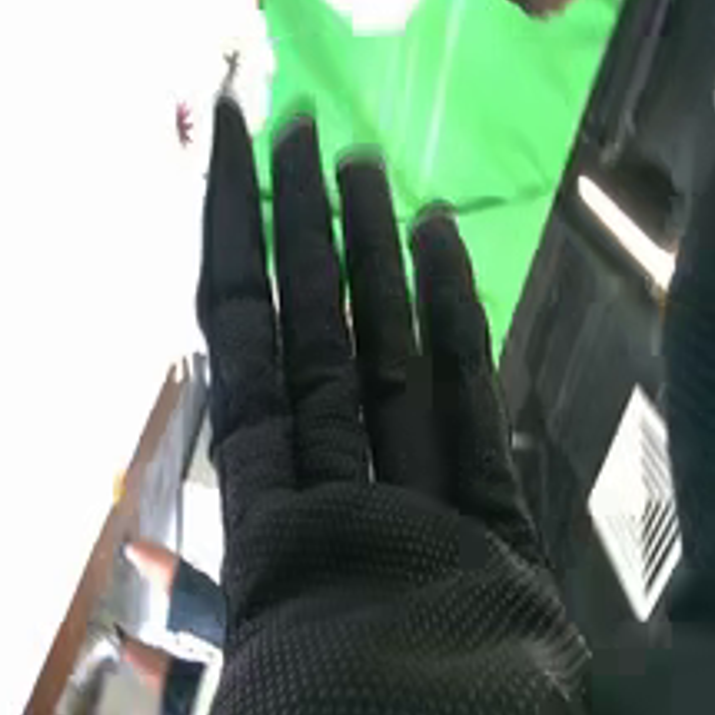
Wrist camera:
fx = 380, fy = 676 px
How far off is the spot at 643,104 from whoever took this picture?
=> around 5.5 ft
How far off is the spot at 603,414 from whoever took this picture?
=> around 5.8 ft
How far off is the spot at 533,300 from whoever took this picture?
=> around 7.3 ft
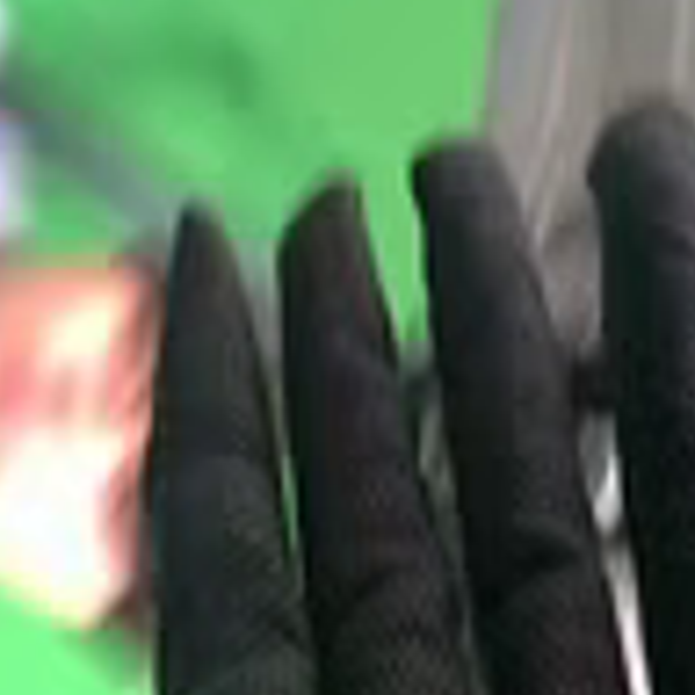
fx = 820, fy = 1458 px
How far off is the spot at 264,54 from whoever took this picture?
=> around 4.9 ft
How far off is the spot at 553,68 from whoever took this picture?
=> around 6.0 ft
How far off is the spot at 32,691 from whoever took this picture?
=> around 3.5 ft
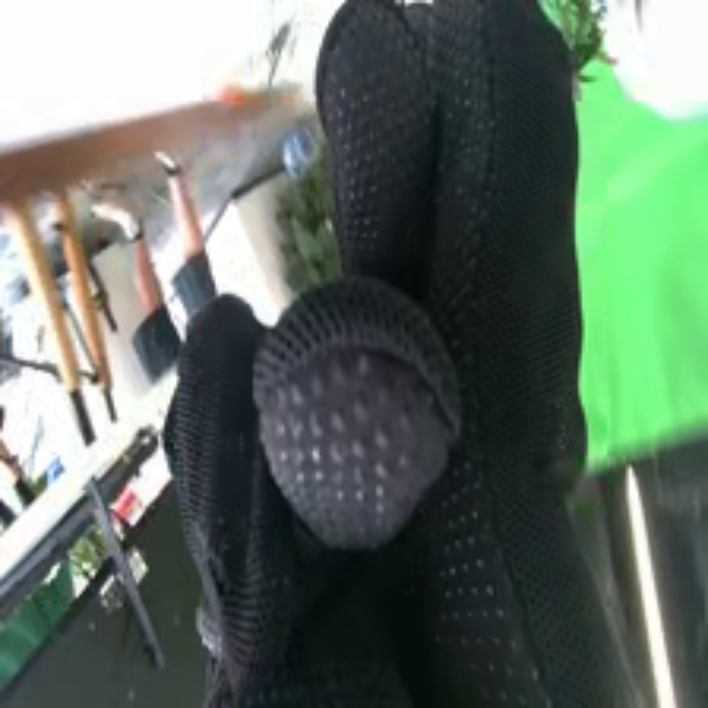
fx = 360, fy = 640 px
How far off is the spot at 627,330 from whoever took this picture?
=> around 3.4 ft
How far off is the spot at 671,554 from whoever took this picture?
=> around 5.3 ft
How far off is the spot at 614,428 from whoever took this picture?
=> around 3.7 ft
